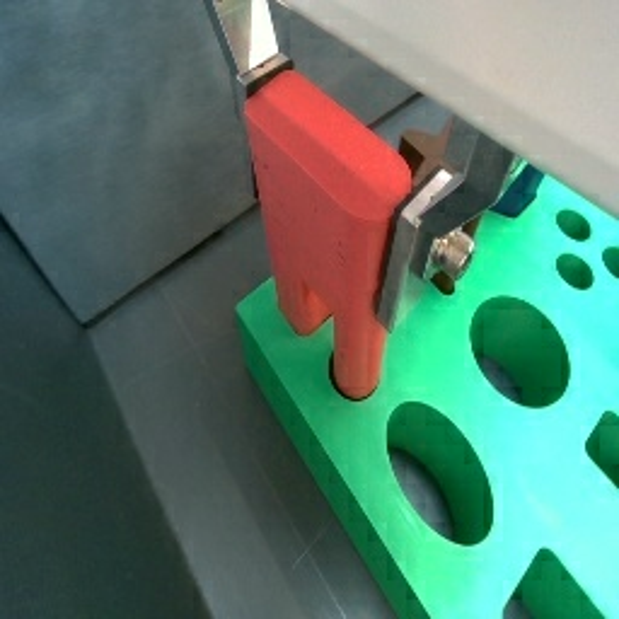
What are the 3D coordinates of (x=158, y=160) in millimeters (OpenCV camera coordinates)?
(-104, -82, 273)

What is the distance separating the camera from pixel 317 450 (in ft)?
0.634

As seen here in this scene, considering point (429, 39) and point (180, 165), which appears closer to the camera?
point (429, 39)

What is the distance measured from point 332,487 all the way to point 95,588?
0.360ft

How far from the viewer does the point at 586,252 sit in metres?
0.236

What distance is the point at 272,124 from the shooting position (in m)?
0.128

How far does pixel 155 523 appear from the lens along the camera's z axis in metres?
0.203

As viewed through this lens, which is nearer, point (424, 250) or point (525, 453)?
point (424, 250)

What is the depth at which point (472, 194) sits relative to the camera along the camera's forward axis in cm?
9.5

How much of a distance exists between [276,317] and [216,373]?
66 millimetres

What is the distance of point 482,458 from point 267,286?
0.431ft

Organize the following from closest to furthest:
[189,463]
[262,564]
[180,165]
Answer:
[262,564] < [189,463] < [180,165]

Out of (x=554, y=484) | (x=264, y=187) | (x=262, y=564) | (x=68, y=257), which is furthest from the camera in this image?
(x=68, y=257)

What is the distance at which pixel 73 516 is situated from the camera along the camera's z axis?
153 mm

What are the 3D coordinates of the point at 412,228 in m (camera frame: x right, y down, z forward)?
(0.030, -0.017, 0.105)

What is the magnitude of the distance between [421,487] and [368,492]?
0.065 metres

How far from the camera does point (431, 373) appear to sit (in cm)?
19.9

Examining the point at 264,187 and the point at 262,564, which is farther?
the point at 262,564

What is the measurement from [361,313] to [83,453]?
144 mm

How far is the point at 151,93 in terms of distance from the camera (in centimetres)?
26.5

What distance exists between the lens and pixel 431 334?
20.9 cm

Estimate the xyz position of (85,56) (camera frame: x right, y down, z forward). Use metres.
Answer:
(-0.141, -0.125, 0.244)
